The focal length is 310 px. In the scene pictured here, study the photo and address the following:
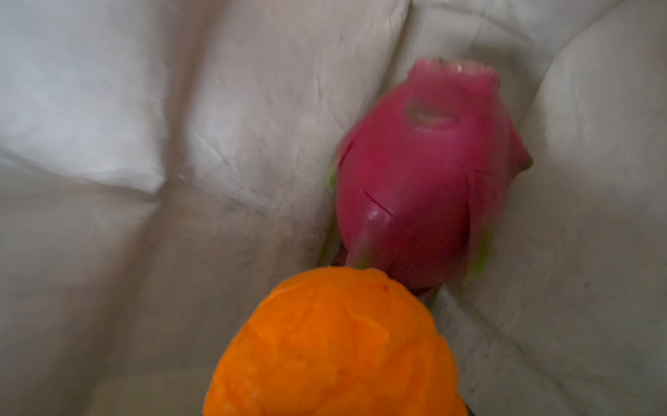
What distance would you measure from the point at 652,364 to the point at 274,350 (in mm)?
137

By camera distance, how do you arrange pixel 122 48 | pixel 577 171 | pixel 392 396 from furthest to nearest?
pixel 577 171 → pixel 122 48 → pixel 392 396

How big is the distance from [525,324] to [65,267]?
7.49 inches

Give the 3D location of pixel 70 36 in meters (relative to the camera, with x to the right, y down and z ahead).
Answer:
(-0.065, -0.040, 0.079)

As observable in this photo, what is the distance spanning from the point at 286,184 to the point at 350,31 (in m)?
0.082

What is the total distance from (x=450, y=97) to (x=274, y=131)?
83 millimetres

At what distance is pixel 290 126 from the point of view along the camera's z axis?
160mm

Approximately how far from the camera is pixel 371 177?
13.6 cm

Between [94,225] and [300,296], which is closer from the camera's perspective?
[300,296]

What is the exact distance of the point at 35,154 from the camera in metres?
0.093

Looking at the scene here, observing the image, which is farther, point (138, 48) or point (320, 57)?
point (320, 57)

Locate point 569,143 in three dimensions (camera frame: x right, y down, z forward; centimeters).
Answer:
(12.0, -3.0, 15.5)

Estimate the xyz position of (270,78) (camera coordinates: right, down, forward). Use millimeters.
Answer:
(-29, -55, 144)

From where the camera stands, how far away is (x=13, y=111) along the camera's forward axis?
0.275 ft

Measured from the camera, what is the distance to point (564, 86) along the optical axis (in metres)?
0.166

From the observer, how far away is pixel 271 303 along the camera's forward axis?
2.91 inches

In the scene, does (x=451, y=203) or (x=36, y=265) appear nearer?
(x=36, y=265)

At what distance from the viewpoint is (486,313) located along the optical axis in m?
0.162

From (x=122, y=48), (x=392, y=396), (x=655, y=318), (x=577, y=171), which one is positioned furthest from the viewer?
(x=577, y=171)

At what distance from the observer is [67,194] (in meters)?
0.102

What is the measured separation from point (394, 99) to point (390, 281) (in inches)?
3.40

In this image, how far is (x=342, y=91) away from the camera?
17.3cm

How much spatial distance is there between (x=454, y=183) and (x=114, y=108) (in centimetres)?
12.0
